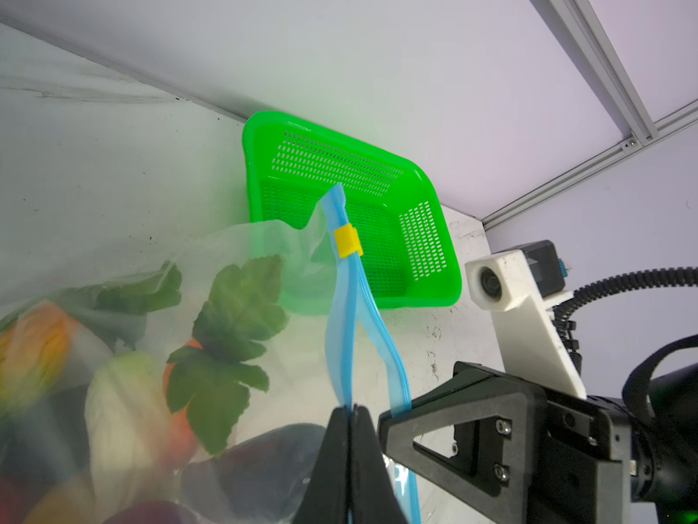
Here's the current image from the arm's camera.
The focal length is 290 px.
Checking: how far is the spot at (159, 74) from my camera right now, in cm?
43.2 cm

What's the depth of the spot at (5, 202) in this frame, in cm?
28.3 cm

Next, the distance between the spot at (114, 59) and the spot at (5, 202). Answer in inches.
9.5 in

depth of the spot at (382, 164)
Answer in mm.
527 mm

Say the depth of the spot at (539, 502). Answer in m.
0.146 m

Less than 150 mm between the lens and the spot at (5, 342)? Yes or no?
no

